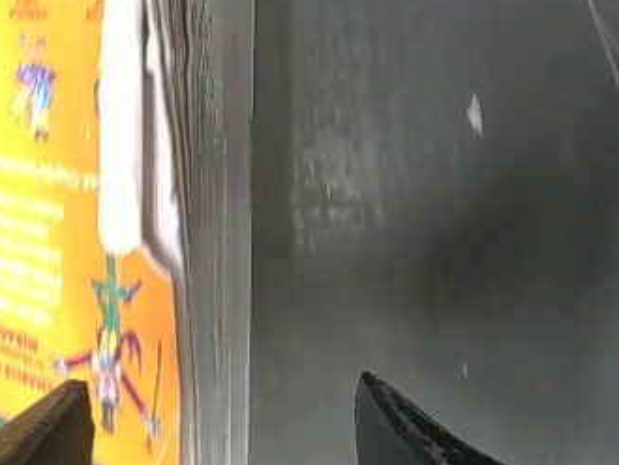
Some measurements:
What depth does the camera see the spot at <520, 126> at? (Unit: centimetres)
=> 13.8 cm
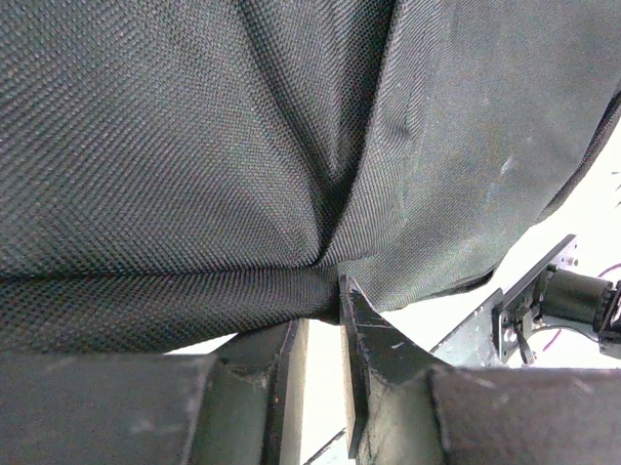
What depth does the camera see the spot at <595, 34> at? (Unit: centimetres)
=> 22.9 cm
